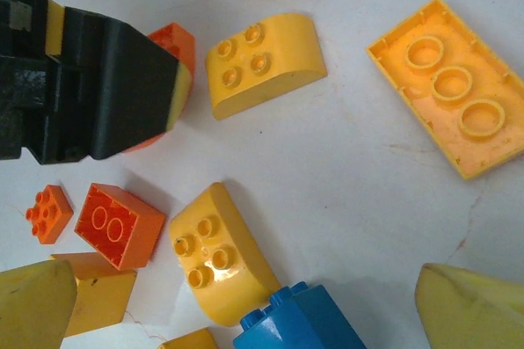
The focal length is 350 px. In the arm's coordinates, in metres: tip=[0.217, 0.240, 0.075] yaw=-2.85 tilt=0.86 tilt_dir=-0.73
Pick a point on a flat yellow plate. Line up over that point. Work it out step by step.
Flat yellow plate: pixel (448, 85)
Going straight down, the gripper lands at: (322, 265)
Offset right in the picture ≈ 0.054 m
Offset up in the picture ≈ 0.065 m
Picture right, in the arm's axes = (cos(yaw), sin(yaw)) = (cos(-2.85), sin(-2.85)) = (-0.958, -0.287)
Picture up, in the arm's axes = (-sin(yaw), cos(yaw)) = (0.287, -0.958)
Move = offset right · picture right + offset up · picture up = 0.054 · (-0.958, -0.287) + 0.065 · (0.287, -0.958) = (-0.033, -0.078) m
Goal = tip + move = (0.217, 0.240) + (-0.033, -0.078) = (0.184, 0.162) m
Length of the move = √((-0.033)² + (-0.078)²) = 0.085 m
Lined up already (within 0.02 m)? 0.085 ≥ 0.02, so no
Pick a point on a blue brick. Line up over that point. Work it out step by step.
Blue brick: pixel (304, 336)
Going straight down, the gripper lands at: (322, 265)
Offset right in the picture ≈ 0.003 m
Offset up in the picture ≈ -0.022 m
Picture right, in the arm's axes = (cos(yaw), sin(yaw)) = (cos(-2.85), sin(-2.85)) = (-0.958, -0.287)
Picture up, in the arm's axes = (-sin(yaw), cos(yaw)) = (0.287, -0.958)
Move = offset right · picture right + offset up · picture up = 0.003 · (-0.958, -0.287) + (-0.022) · (0.287, -0.958) = (-0.009, 0.020) m
Goal = tip + move = (0.217, 0.240) + (-0.009, 0.020) = (0.208, 0.260) m
Length of the move = √((-0.009)² + 0.020²) = 0.022 m
Lined up already (within 0.02 m)? 0.022 ≥ 0.02, so no
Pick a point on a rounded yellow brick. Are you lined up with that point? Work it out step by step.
Rounded yellow brick: pixel (221, 252)
Going straight down, the gripper lands at: (322, 265)
Offset right in the picture ≈ -0.039 m
Offset up in the picture ≈ 0.005 m
Picture right, in the arm's axes = (cos(yaw), sin(yaw)) = (cos(-2.85), sin(-2.85)) = (-0.958, -0.287)
Picture up, in the arm's axes = (-sin(yaw), cos(yaw)) = (0.287, -0.958)
Move = offset right · picture right + offset up · picture up = -0.039 · (-0.958, -0.287) + 0.005 · (0.287, -0.958) = (0.039, 0.006) m
Goal = tip + move = (0.217, 0.240) + (0.039, 0.006) = (0.256, 0.246) m
Length of the move = √(0.039² + 0.006²) = 0.039 m
Lined up (within 0.02 m)? 0.039 ≥ 0.02, so no
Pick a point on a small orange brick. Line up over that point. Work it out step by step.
Small orange brick: pixel (49, 213)
Going straight down, the gripper lands at: (322, 265)
Offset right in the picture ≈ -0.191 m
Offset up in the picture ≈ 0.027 m
Picture right, in the arm's axes = (cos(yaw), sin(yaw)) = (cos(-2.85), sin(-2.85)) = (-0.958, -0.287)
Picture up, in the arm's axes = (-sin(yaw), cos(yaw)) = (0.287, -0.958)
Move = offset right · picture right + offset up · picture up = -0.191 · (-0.958, -0.287) + 0.027 · (0.287, -0.958) = (0.191, 0.029) m
Goal = tip + move = (0.217, 0.240) + (0.191, 0.029) = (0.408, 0.269) m
Length of the move = √(0.191² + 0.029²) = 0.193 m
Lined up already (within 0.02 m)? 0.193 ≥ 0.02, so no
